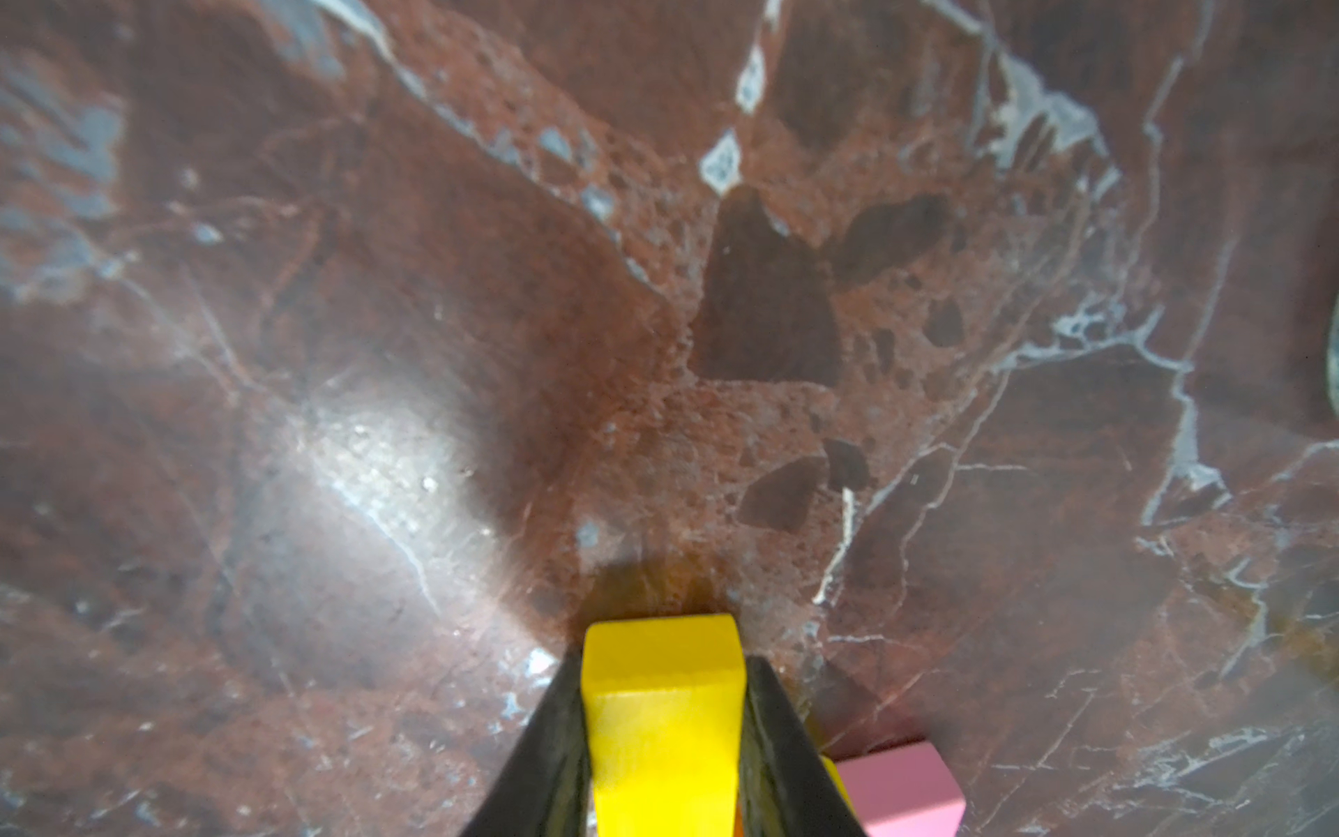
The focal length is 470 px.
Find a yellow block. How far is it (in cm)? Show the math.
Position in the image: (662, 669)
Edges: (586, 726), (740, 726)
Span in the image = 740 − 586 = 154 px
True span ≈ 2.8 cm
Distance from the camera = focal length × true span / span in the image = 470 × 2.8 / 154 = 8.5 cm
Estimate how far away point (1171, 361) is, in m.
0.090
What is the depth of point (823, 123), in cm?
6.3
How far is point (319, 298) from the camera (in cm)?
6.1
